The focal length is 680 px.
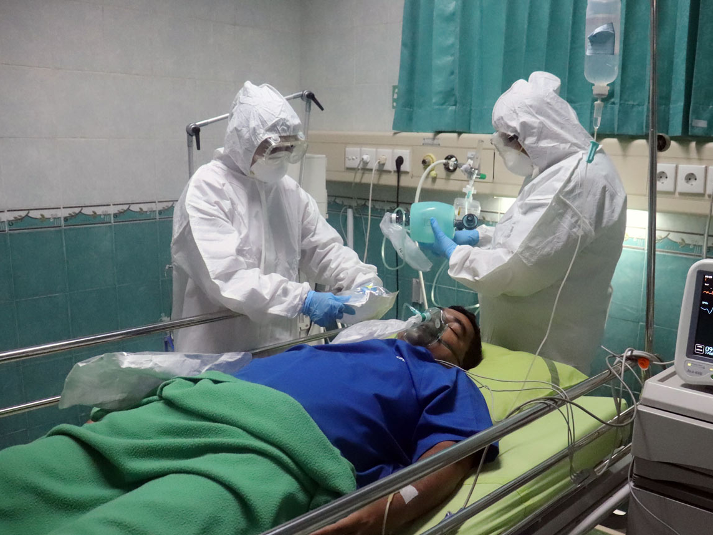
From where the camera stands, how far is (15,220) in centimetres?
296

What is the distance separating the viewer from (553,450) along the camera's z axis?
1.81 m

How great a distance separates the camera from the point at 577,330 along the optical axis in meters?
2.38

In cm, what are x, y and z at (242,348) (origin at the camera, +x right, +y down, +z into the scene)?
(-41, 29, 244)

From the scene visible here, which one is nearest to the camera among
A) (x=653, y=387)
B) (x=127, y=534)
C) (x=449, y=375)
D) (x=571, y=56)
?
(x=127, y=534)

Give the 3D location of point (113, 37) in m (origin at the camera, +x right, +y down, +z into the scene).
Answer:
(-1.14, -1.08, 3.17)

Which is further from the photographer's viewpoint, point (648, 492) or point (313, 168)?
point (313, 168)

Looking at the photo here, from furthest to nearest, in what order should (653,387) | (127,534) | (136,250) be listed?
(136,250)
(653,387)
(127,534)

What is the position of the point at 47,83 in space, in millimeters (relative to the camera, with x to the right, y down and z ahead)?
(-1364, -811, 2988)

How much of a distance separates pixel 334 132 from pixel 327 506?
113 inches

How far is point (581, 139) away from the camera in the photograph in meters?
2.33

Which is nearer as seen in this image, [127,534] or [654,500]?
[127,534]

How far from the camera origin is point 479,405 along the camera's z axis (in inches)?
71.8

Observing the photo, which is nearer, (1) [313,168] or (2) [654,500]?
(2) [654,500]

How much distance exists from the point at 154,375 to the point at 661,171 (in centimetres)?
191

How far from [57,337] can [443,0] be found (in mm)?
2387

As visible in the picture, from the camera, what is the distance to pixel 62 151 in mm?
3072

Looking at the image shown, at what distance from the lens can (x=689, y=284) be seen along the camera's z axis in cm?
148

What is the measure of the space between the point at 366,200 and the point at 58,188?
5.15 feet

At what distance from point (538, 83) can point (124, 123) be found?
1979 millimetres

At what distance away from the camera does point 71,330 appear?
320cm

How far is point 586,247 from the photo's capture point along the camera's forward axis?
230 centimetres

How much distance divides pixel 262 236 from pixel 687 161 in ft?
5.12
